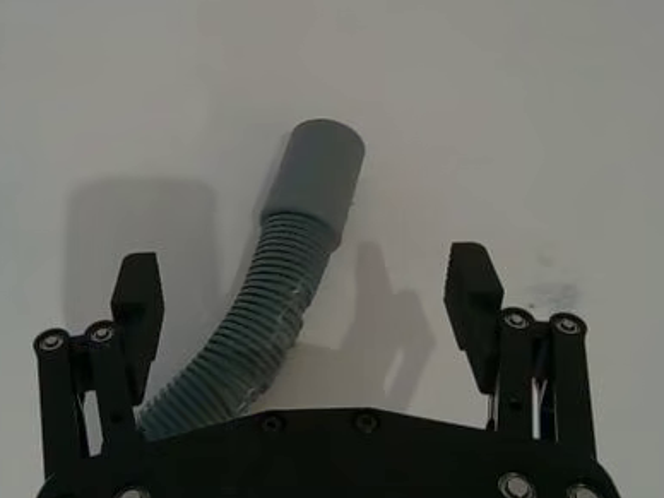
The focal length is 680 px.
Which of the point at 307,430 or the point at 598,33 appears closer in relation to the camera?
the point at 307,430

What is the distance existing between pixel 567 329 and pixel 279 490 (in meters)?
0.079

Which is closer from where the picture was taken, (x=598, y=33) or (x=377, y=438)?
(x=377, y=438)

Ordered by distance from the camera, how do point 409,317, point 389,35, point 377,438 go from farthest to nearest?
point 389,35, point 409,317, point 377,438

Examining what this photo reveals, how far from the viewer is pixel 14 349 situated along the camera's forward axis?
0.205 metres

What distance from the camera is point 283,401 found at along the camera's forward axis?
0.648 ft

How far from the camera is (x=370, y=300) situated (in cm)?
21.2

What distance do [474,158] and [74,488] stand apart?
0.584 ft

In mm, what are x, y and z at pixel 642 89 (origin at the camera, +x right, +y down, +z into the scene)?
(120, -62, 267)

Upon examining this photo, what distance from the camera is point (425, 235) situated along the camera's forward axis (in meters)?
0.226

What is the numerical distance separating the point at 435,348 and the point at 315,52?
0.400 ft

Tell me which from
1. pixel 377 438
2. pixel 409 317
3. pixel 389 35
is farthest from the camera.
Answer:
pixel 389 35

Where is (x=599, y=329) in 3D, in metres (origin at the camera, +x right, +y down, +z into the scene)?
(0.087, 0.026, 0.230)

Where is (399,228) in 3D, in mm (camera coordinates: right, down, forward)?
(22, -7, 226)

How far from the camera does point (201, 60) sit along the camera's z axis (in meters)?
0.252

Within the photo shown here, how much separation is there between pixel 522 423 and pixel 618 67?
0.185 metres

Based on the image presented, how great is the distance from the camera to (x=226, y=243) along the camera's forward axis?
219mm

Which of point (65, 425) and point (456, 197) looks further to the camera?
point (456, 197)

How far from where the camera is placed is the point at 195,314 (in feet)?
0.686

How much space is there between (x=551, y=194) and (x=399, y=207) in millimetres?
57

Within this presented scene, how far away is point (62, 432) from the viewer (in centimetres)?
13.0

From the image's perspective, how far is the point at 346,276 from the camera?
216 millimetres

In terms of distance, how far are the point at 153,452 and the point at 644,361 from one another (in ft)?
0.572
